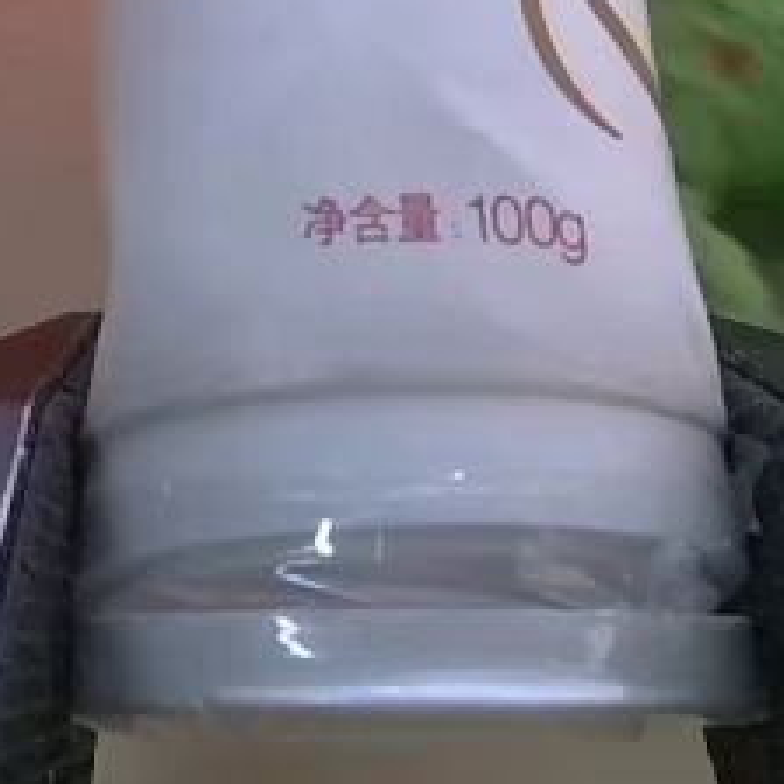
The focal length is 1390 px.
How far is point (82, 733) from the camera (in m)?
0.077
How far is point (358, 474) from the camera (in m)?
0.072
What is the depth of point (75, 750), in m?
0.076
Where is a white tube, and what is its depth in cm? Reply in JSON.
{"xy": [344, 50], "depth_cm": 8.4}
